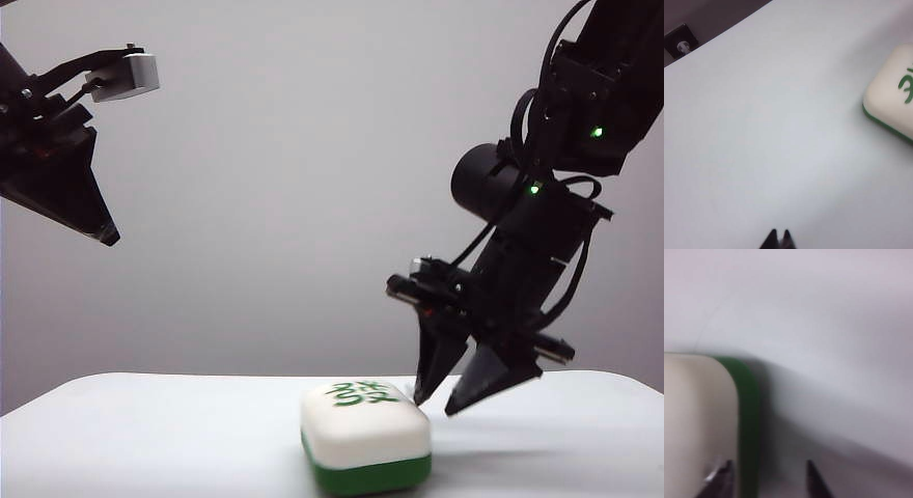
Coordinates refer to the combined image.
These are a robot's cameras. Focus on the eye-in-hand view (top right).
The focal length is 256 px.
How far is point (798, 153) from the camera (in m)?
0.298
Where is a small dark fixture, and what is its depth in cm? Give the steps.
Pixel: (677, 41)
Endpoints: (666, 50), (692, 34)
Span in the image = sqrt((692 - 666)^2 + (50 - 34)^2) = 31 px
Physical span: about 8.7 cm
Distance = focal length * physical span / span in the image = 256 * 8.7 / 31 = 71.8 cm
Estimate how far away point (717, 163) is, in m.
0.300
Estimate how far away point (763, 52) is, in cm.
34.4
